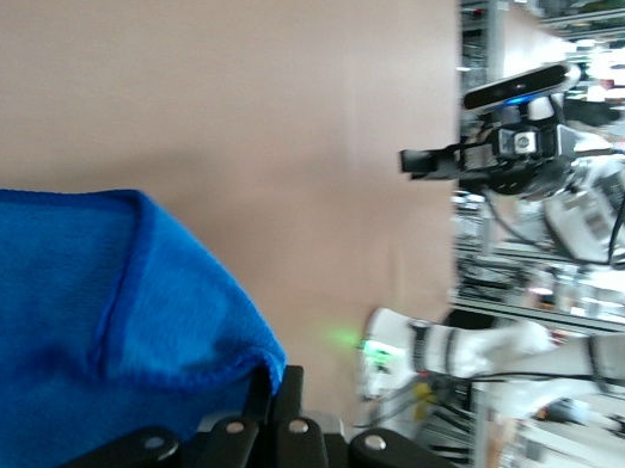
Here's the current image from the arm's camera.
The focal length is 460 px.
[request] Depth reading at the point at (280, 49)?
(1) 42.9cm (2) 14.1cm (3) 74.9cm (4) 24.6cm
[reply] 3
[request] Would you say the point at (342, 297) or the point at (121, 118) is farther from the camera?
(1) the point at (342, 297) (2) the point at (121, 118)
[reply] 1
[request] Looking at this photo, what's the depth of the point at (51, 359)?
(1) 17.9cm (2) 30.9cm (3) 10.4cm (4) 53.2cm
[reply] 1
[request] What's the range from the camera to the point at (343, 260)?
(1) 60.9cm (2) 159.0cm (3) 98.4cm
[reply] 3
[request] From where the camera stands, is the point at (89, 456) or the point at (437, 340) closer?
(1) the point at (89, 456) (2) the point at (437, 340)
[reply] 1
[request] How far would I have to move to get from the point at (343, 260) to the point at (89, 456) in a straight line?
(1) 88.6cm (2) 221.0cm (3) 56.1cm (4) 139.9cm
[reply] 1
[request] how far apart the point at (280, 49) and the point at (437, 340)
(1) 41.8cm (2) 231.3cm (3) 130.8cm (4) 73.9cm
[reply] 4
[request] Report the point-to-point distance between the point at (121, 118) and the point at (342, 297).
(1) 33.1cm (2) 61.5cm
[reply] 2
